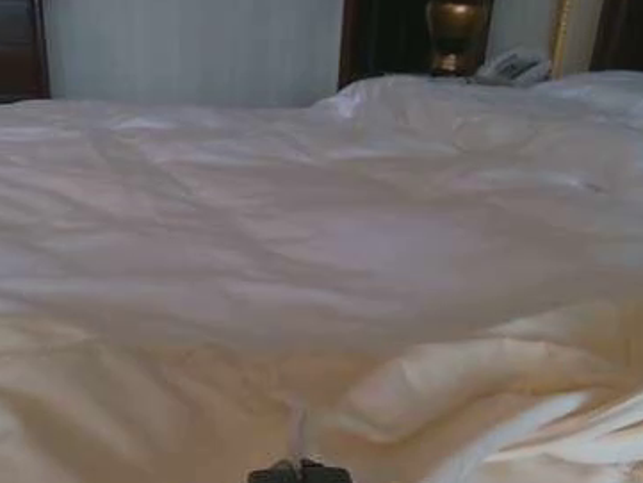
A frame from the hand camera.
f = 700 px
What's the camera depth reading for point <430, 145>, in inches? A rough figure will do. Tell me briefly.

The camera is 50 inches from point <430, 145>.

Along the viewing direction, how far away is point <161, 271>, in inches? A rough figure will do. Tell me briefly.

23 inches or so.

please estimate depth for point <540, 54>
(Unit: inches) A rough figure will do. Tell me briefly.

Maybe 97 inches.

Depth estimate for point <155, 291>, please. (Unit: inches) A rough figure will do. Tell me briefly.

22 inches, roughly.

Tell me the depth offset from point <383, 403> to point <161, 184>. (Unit: inches) A rough figure will do. Tell me briefly.

It's 20 inches farther away.

Give the depth of point <428, 270> relative to the camera. (Unit: inches) A rough figure will do. Tell me briefly.

Estimated at 27 inches.

